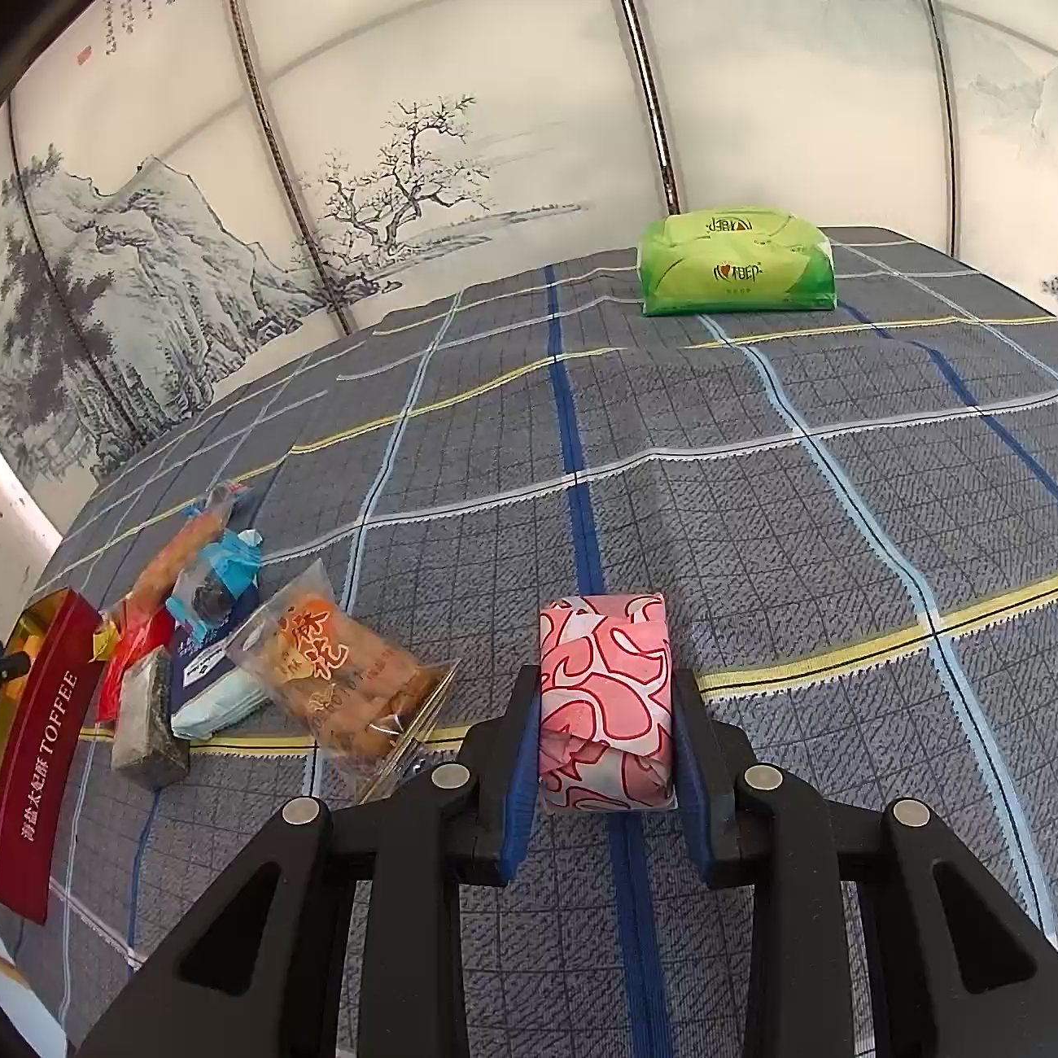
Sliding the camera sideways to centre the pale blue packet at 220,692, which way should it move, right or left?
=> Left.
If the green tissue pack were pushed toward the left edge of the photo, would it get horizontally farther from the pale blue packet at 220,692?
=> No.
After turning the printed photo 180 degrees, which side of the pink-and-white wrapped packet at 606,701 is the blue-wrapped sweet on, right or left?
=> Right.
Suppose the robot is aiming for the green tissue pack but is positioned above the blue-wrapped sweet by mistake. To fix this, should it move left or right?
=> Right.
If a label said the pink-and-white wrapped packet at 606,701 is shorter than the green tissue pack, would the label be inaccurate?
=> No.
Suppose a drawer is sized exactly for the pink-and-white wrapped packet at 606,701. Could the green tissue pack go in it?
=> No.
